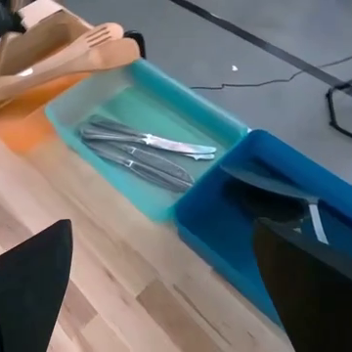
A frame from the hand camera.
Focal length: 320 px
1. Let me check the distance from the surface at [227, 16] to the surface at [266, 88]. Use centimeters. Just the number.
69.2
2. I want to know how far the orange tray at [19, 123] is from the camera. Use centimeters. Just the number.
52.9
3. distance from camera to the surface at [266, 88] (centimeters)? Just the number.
178.7
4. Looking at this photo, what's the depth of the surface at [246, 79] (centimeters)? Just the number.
181.9
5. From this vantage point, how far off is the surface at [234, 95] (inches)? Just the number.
69.0
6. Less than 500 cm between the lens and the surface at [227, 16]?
yes
